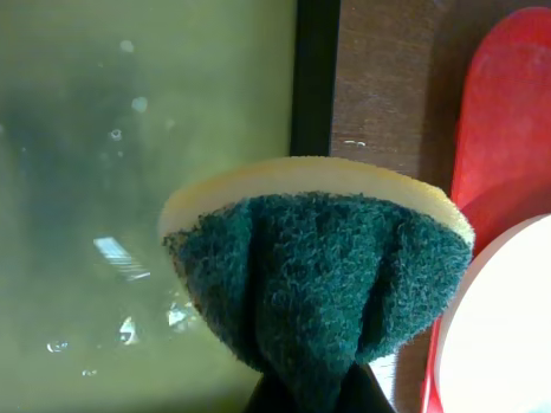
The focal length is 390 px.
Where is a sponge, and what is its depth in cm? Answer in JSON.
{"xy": [318, 246], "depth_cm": 6.5}
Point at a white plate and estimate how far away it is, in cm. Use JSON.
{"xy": [542, 323], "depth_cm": 28.4}
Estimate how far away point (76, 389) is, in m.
0.182
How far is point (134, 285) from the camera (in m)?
0.181
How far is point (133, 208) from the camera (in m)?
0.174
